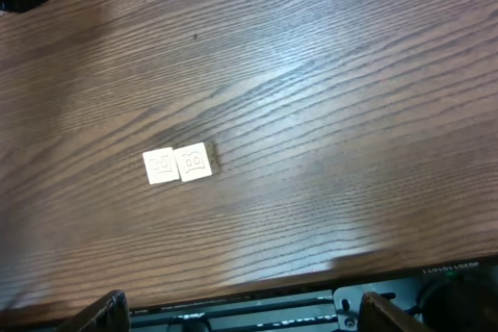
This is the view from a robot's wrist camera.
(1) Does the block @ column 159, row 157 stretch wider than 2 inches? Write 1 for yes and 0 for no.
Solution: 0
(2) what depth is the block @ column 159, row 157 at
Measure in inches.
Solution: 12.2
